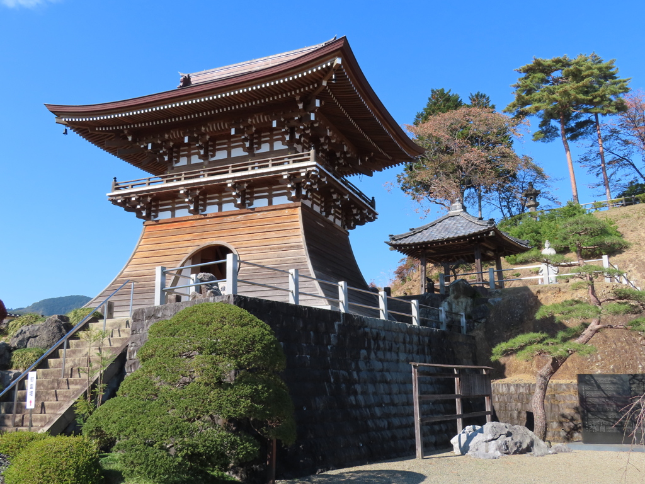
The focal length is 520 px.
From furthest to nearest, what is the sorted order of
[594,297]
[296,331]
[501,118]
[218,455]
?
1. [501,118]
2. [594,297]
3. [296,331]
4. [218,455]

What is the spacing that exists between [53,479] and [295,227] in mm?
8763

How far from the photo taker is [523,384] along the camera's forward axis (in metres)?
15.1

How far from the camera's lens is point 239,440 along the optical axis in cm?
673

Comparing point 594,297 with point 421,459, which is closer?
point 421,459

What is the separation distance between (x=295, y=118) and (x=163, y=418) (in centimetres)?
946

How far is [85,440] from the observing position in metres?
6.93

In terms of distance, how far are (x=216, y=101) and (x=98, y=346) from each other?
692cm

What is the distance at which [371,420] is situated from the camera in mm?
10922

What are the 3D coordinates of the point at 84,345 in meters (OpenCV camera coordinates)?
(-4.79, 2.07, 10.52)

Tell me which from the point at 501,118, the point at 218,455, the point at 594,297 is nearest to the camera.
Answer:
the point at 218,455

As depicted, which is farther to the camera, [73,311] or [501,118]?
[501,118]

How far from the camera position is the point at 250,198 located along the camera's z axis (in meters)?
14.8

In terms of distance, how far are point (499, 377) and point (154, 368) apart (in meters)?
12.9

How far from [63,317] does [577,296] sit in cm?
1572

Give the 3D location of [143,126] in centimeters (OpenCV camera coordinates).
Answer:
(-516, -334, 1509)

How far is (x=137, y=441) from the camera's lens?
637cm

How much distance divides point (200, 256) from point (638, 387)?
40.4 feet

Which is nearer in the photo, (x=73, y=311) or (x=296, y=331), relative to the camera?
(x=296, y=331)

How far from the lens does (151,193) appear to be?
15188 millimetres

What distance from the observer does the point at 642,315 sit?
15.2 meters

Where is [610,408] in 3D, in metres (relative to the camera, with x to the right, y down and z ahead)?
(7.30, 4.21, 13.24)

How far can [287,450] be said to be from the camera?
8.45 meters
